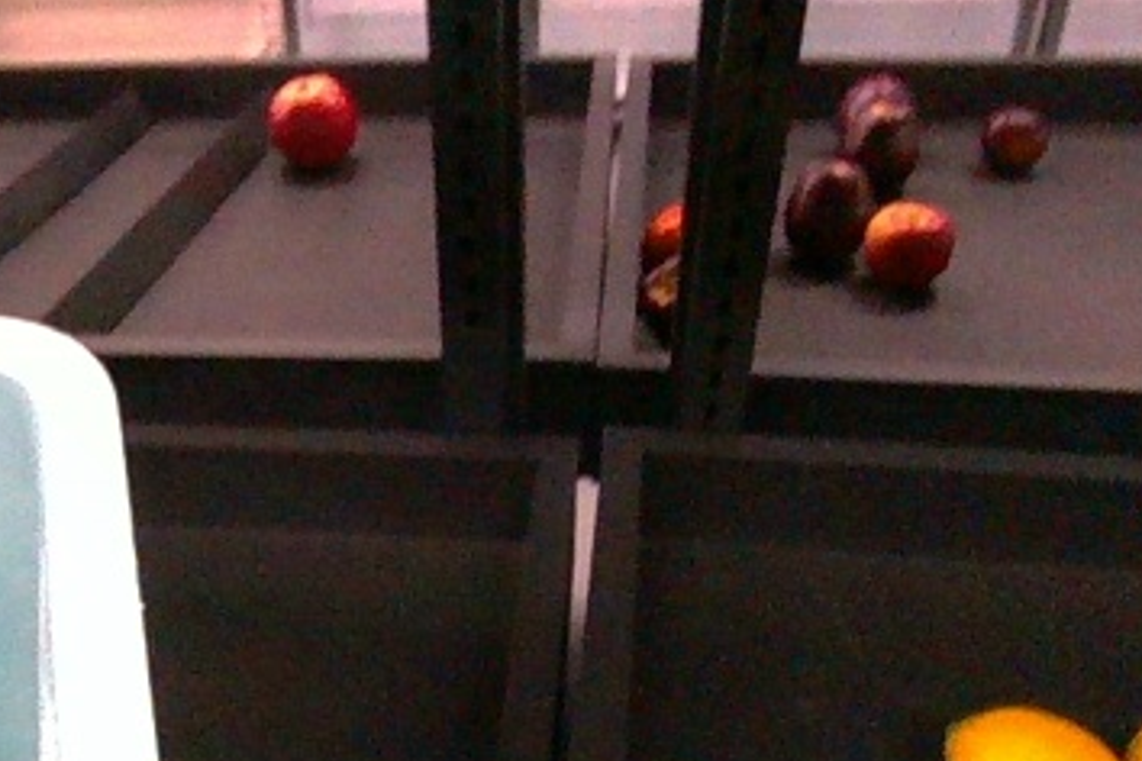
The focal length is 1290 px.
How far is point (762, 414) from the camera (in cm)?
92.9
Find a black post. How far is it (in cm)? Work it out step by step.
Location: (740, 162)
Endpoints: (696, 96), (792, 106)
Apparent size = sqrt((792 - 696)^2 + (106 - 96)^2) = 97 px
Actual size: about 5.6 cm
Distance = focal length * actual size / apparent size = 1290 * 5.6 / 97 = 74.5 cm
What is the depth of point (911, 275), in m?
1.101
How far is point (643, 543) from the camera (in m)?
0.834
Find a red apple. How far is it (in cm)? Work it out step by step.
Location: (311, 117)
Endpoints: (312, 75), (312, 169)
Apparent size = 169 - 75 = 94 px
Actual size: about 10.0 cm
Distance = focal length * actual size / apparent size = 1290 * 10.0 / 94 = 137.2 cm
